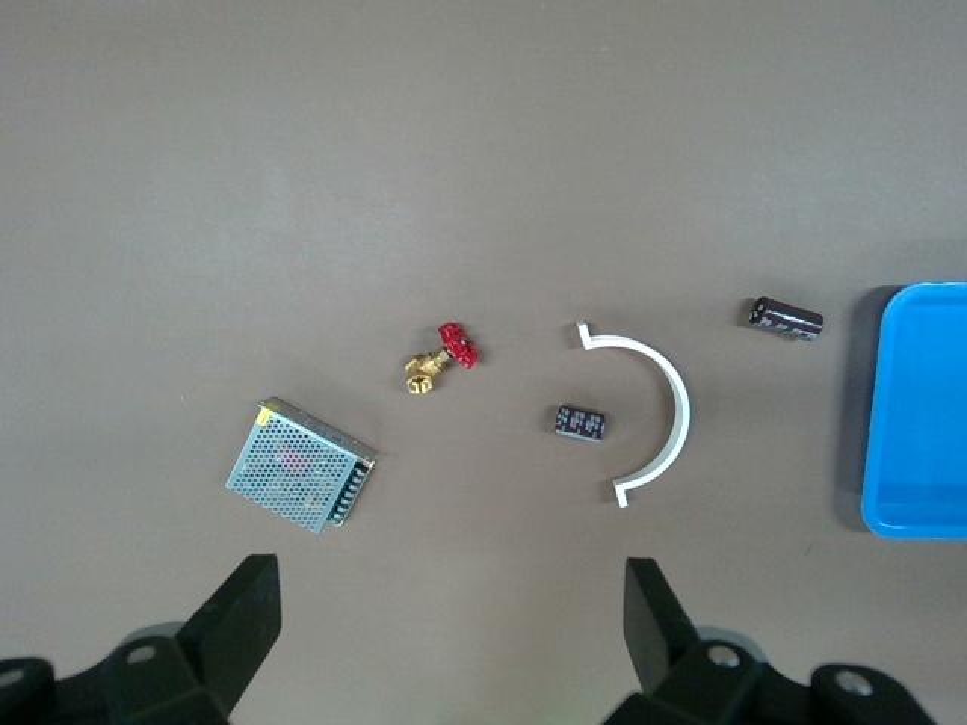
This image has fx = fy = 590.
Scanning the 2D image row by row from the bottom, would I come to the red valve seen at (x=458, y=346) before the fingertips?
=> No.
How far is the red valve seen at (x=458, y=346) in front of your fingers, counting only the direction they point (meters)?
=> Approximately 0.421 m.
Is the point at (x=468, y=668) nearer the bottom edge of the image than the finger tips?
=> Yes.
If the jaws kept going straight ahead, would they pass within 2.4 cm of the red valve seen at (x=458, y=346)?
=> No
